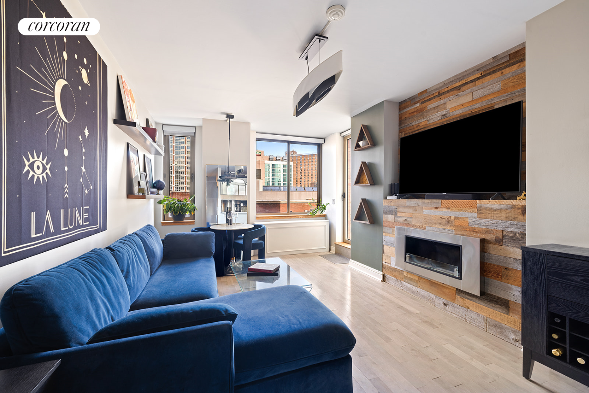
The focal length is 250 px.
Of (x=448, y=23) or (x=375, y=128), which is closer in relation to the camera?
(x=448, y=23)

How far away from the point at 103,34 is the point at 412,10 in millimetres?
2461

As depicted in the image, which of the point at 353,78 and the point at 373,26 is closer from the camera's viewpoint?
the point at 373,26

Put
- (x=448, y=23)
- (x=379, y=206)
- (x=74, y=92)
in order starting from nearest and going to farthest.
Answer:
(x=74, y=92) < (x=448, y=23) < (x=379, y=206)

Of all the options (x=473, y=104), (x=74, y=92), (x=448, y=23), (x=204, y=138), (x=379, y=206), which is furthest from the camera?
(x=204, y=138)

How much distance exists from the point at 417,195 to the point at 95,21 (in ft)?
10.9

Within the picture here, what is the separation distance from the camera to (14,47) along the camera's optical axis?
109cm

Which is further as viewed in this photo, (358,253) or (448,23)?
(358,253)

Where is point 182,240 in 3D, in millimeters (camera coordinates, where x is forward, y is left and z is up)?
(2986, 1344, -527)

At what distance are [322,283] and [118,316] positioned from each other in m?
2.51

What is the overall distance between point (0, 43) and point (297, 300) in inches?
76.4

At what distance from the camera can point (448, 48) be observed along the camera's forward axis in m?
2.27

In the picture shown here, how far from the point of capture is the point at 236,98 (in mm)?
3502

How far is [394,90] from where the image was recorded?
3188mm

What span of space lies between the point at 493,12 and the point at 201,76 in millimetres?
2740

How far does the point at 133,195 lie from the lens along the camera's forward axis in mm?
2668

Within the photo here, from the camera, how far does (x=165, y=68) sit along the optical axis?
2.67 m

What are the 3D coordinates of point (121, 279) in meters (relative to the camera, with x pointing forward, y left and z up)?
(1.63, 1.14, -0.54)

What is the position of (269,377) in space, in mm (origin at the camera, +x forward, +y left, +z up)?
(1246, 123, -906)

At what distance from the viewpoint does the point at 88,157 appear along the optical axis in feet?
5.79

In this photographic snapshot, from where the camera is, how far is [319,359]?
1.31 meters

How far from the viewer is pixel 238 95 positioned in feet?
11.1

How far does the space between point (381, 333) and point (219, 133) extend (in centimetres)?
401
